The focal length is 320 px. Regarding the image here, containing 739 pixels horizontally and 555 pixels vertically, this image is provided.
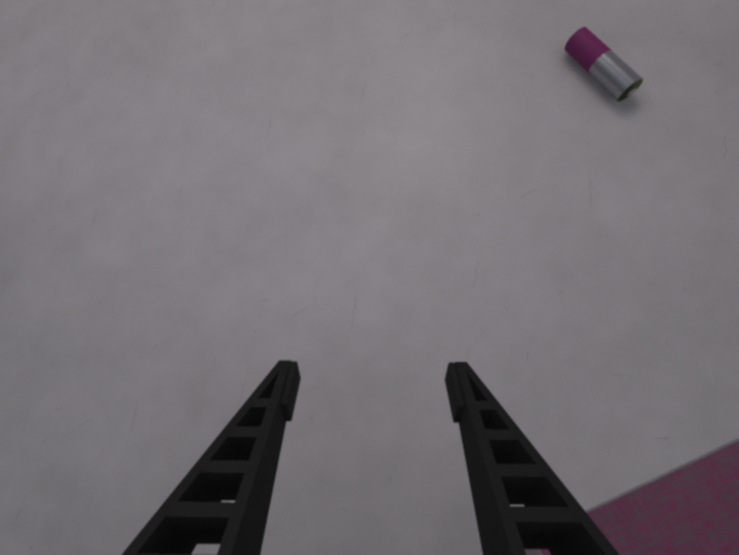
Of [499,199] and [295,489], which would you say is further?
[499,199]

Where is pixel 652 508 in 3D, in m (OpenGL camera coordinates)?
(0.551, -0.449, -0.622)

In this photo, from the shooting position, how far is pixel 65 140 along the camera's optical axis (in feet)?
0.893

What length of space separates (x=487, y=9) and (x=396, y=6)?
2.66 inches

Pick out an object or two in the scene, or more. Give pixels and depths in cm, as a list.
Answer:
- battery (603, 64): 18.9 cm

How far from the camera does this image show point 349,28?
249 mm

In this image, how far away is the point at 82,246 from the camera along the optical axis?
238 millimetres

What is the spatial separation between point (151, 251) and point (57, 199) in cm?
10.8

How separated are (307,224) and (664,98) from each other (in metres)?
0.229

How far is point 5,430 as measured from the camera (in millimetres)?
209

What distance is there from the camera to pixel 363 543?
6.21 inches

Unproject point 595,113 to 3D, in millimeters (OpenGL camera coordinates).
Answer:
(138, 100, -195)

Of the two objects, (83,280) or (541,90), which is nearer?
(541,90)

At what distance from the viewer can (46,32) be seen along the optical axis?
1.044ft

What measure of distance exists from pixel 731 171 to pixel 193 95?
361 mm

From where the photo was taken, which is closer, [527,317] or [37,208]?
[527,317]

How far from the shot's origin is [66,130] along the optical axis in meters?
0.275

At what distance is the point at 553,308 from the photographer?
0.559 feet
